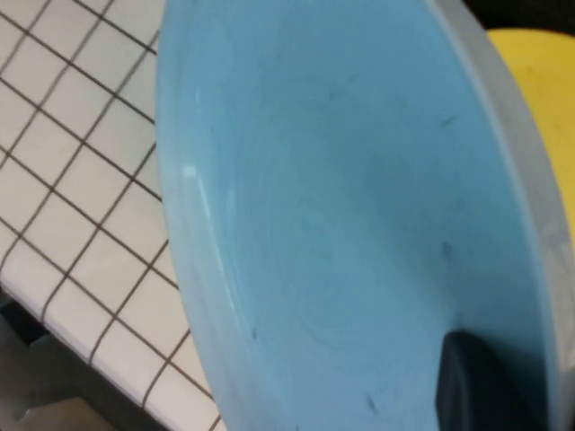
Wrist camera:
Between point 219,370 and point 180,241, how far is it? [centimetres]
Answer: 6.1 centimetres
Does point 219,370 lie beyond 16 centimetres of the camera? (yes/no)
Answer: yes
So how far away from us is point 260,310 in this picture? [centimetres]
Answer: 23.2 centimetres
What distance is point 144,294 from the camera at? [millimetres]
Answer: 396 millimetres
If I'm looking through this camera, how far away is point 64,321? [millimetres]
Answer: 412 millimetres
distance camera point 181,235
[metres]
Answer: 0.251 metres
